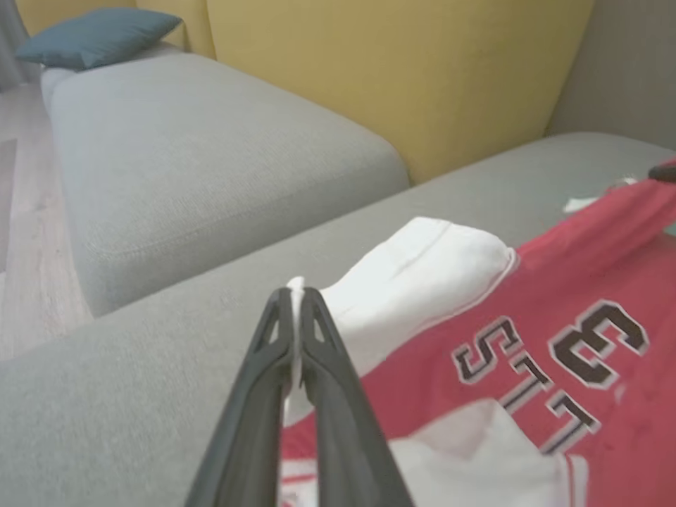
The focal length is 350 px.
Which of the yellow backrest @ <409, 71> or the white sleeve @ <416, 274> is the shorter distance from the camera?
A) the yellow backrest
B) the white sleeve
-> B
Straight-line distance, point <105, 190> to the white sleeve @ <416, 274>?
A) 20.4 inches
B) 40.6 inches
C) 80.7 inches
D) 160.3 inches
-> A
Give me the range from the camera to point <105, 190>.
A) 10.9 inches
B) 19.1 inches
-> B
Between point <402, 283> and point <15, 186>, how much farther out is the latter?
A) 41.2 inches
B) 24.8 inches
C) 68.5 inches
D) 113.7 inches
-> A
